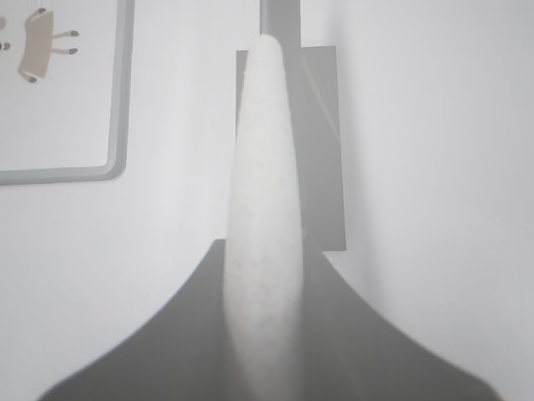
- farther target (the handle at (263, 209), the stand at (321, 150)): The stand
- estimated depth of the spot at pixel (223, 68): 32.3 centimetres
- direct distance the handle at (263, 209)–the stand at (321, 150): 20.5 centimetres
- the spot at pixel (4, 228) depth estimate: 30.4 centimetres
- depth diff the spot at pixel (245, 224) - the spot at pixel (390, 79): -21.7 centimetres
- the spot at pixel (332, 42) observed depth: 32.2 centimetres
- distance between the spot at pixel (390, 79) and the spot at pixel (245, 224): 25.5 centimetres
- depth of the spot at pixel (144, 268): 29.0 centimetres
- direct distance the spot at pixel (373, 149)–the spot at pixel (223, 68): 13.2 centimetres
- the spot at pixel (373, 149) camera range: 30.0 centimetres
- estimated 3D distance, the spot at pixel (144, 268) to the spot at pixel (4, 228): 11.1 centimetres
